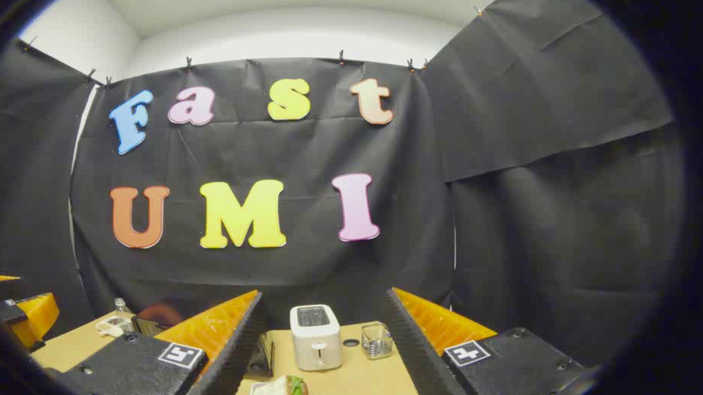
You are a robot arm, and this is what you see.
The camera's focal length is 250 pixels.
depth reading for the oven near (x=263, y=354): 17 in
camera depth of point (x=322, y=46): 46 in
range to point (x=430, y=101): 47 in
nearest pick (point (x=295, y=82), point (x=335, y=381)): point (x=335, y=381)
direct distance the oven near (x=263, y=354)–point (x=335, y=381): 8 in
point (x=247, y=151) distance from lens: 38 in
